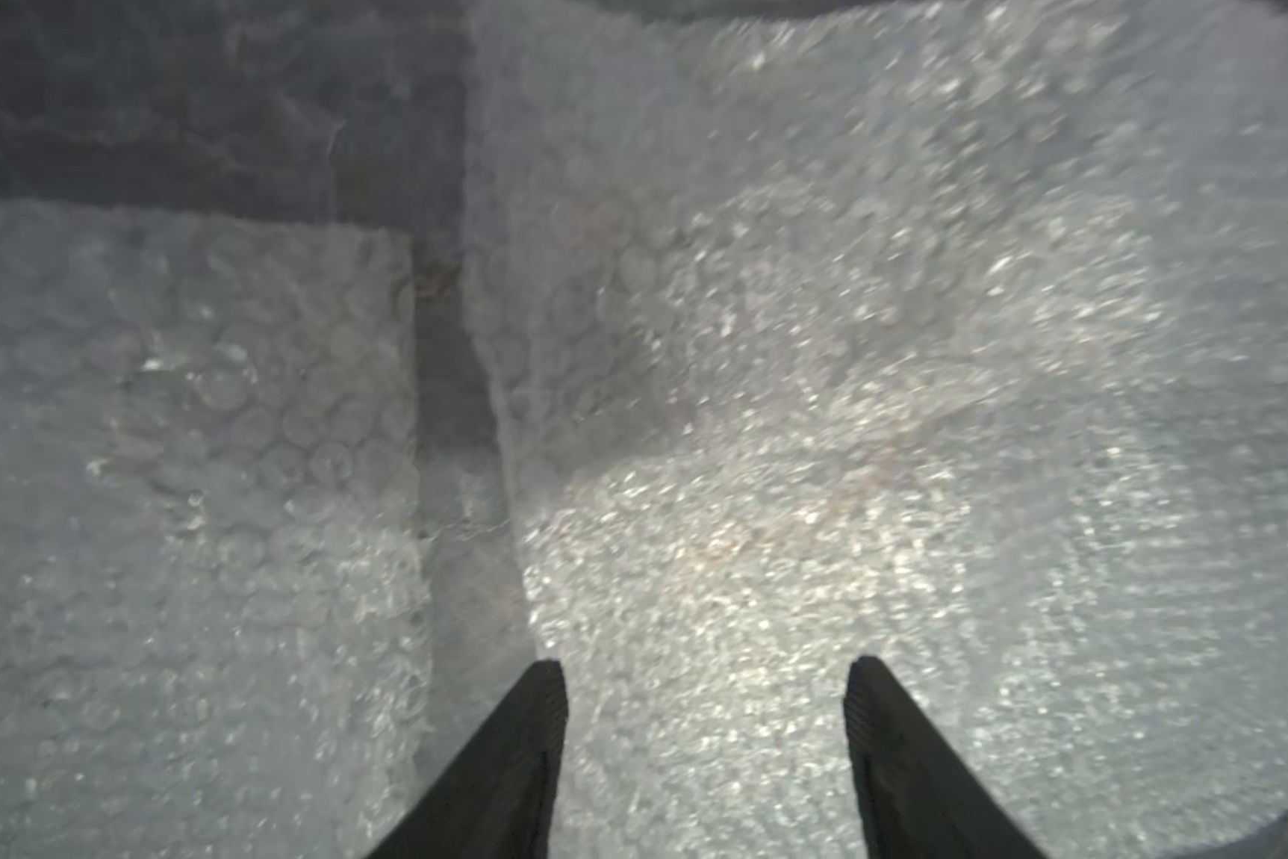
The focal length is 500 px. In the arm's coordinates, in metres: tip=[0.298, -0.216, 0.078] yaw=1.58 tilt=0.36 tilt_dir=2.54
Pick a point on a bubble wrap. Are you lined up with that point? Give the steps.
Bubble wrap: pixel (204, 658)
Where the gripper would land: (651, 543)
Error right in the picture ≈ -0.122 m
Error up in the picture ≈ -0.020 m
Picture right, in the arm's axes = (cos(yaw), sin(yaw)) = (cos(1.58), sin(1.58)) = (-0.009, 1.000)
Picture up, in the arm's axes = (-sin(yaw), cos(yaw)) = (-1.000, -0.009)
Move = error right × picture right + error up × picture up = -0.122 × (-0.009, 1.000) + (-0.020) × (-1.000, -0.009) = (0.021, -0.122) m
Goal = tip + move = (0.298, -0.216) + (0.021, -0.122) = (0.319, -0.338) m
Length of the move = √(0.021² + (-0.122)²) = 0.124 m
Lined up (within 0.02 m)? 0.124 ≥ 0.02, so no
